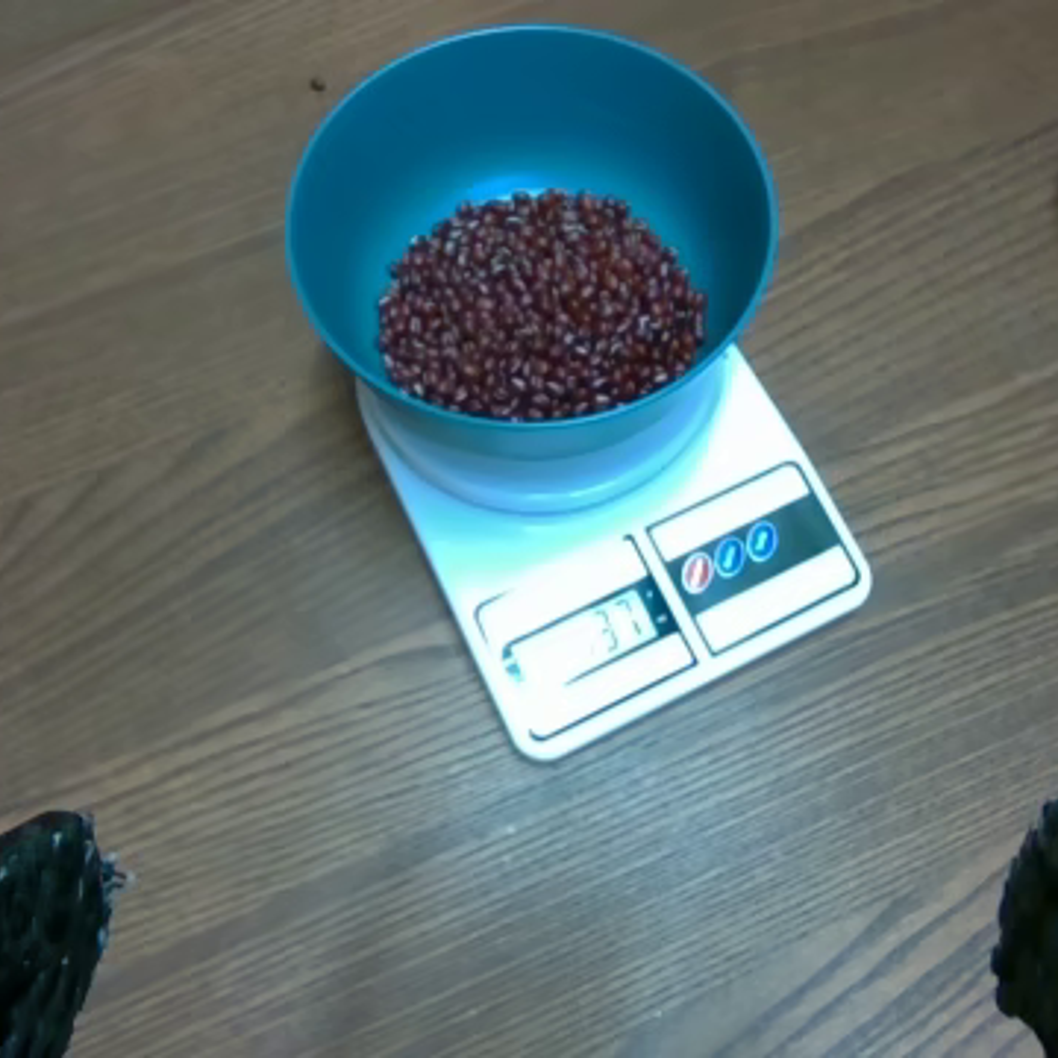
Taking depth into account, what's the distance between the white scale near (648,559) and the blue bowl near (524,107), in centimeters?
18.5 cm
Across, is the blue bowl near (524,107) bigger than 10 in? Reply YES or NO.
NO
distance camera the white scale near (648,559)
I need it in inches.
14.5 in
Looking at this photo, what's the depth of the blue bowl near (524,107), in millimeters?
377 mm
